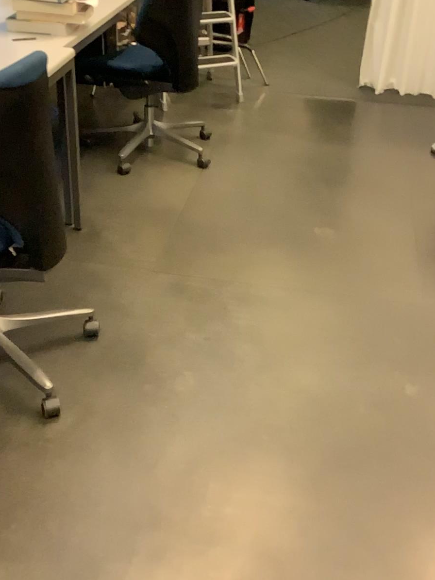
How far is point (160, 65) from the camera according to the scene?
11.4ft

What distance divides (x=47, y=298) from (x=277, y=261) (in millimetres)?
879

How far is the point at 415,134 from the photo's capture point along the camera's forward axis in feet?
13.9

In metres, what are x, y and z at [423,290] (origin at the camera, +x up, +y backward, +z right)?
(0.00, -2.82, 0.75)

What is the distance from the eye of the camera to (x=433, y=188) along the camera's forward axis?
361 centimetres

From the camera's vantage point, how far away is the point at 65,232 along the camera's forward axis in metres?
3.04

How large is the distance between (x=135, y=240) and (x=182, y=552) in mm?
1517

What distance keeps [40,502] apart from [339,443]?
2.60 feet

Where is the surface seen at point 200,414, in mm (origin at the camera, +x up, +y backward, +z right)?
(-349, -2195, -47)

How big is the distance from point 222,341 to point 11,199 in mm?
866

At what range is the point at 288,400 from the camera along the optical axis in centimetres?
226

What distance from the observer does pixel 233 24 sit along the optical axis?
4.85m

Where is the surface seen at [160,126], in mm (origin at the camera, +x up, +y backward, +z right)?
(892, -4169, -311)

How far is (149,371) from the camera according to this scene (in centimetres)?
235

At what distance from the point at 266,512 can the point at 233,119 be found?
2.86 m

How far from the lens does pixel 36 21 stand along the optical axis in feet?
9.57

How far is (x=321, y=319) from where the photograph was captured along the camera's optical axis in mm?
2635
